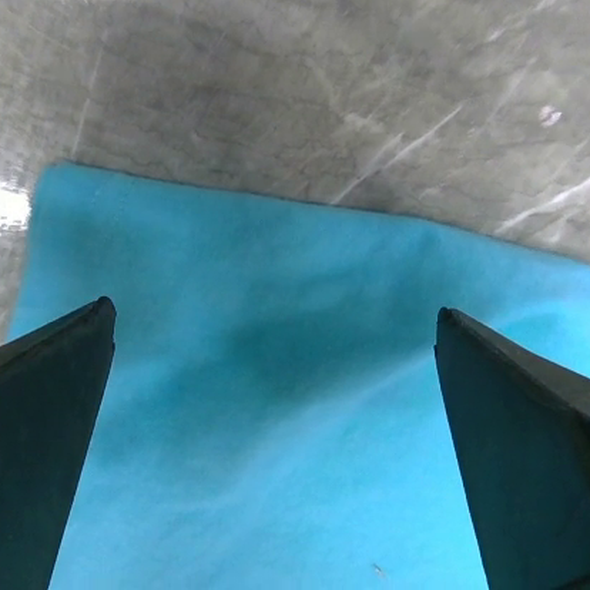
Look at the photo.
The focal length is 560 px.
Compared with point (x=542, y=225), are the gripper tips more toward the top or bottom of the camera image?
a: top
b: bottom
b: bottom
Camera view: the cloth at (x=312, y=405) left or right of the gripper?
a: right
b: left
a: right
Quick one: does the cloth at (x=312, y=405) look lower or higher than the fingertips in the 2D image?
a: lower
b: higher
a: lower
